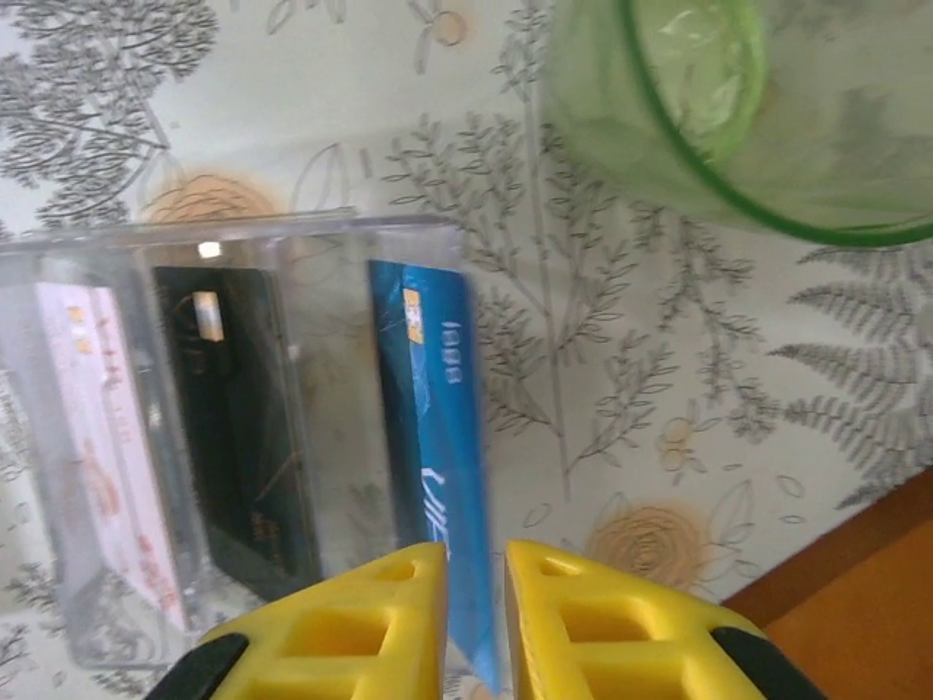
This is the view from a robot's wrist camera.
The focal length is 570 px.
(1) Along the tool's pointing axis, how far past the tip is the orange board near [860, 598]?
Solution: Looks like 0.069 metres.
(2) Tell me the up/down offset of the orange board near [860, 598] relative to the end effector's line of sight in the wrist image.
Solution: Jog 0.088 metres down.
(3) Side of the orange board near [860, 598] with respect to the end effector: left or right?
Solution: It's right for the orange board near [860, 598].
